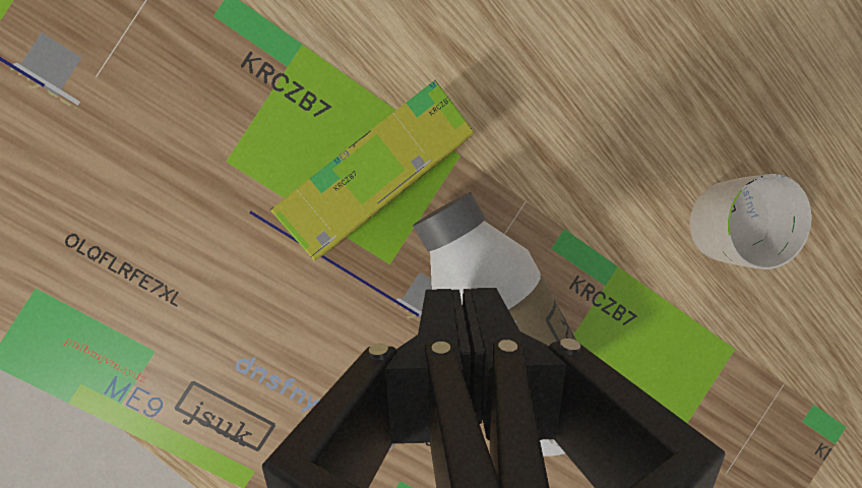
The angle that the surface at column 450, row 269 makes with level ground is 45°.
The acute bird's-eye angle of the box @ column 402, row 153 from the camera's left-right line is 39°.
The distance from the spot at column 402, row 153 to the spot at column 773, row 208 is 20.8 centimeters.
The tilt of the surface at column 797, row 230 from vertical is 1°.
